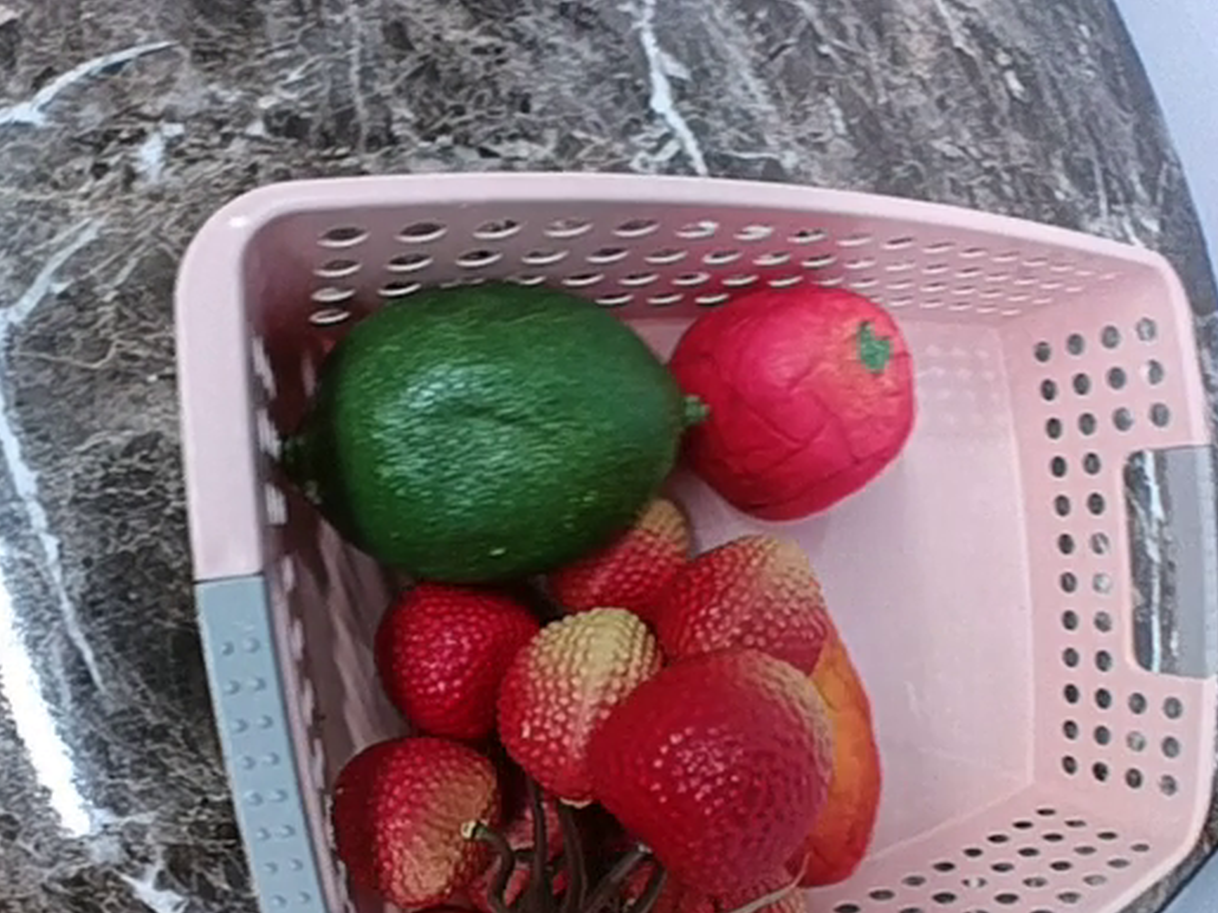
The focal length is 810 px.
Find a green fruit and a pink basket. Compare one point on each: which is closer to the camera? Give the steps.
Green fruit: at (493, 429), depth ≈ 15.2 cm
Pink basket: at (1018, 578), depth ≈ 28.0 cm
Depths: 15.2 < 28.0
Closer: green fruit
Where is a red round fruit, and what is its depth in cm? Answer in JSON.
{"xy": [802, 372], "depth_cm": 17.9}
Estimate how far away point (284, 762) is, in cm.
12.4
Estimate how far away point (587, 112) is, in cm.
22.8
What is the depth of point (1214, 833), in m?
0.365
